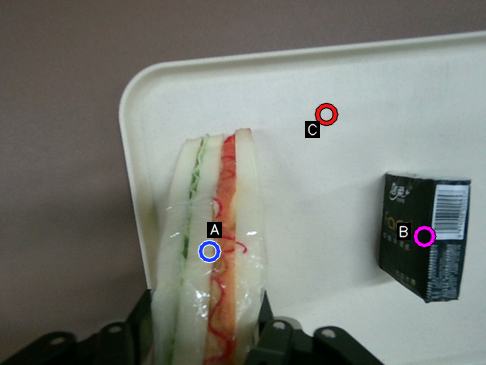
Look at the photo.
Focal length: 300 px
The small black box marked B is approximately 6 centimetres in width.
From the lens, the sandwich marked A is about 13 centimetres away.
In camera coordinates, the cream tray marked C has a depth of 21 centimetres.
